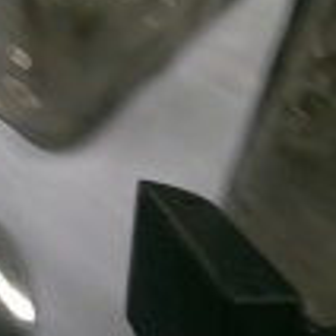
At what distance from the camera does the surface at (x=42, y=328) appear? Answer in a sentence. From where the picture was taken, the surface at (x=42, y=328) is about 13.3 centimetres away.
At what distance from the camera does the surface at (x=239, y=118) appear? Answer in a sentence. From where the picture was taken, the surface at (x=239, y=118) is about 16.5 centimetres away.
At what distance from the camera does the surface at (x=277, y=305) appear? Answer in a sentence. From where the picture was taken, the surface at (x=277, y=305) is about 7.4 centimetres away.
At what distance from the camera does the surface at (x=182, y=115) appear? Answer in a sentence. From where the picture was taken, the surface at (x=182, y=115) is about 16.4 centimetres away.
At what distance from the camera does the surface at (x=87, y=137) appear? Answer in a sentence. From where the picture was taken, the surface at (x=87, y=137) is about 15.8 centimetres away.
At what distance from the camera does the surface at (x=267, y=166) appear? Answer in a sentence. From where the picture was taken, the surface at (x=267, y=166) is about 11.7 centimetres away.
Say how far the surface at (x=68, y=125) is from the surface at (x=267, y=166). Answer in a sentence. The estimated distance from the surface at (x=267, y=166) to the surface at (x=68, y=125) is 4.9 centimetres.
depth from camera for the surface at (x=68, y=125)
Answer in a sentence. The surface at (x=68, y=125) has a depth from the camera of 14.9 centimetres.
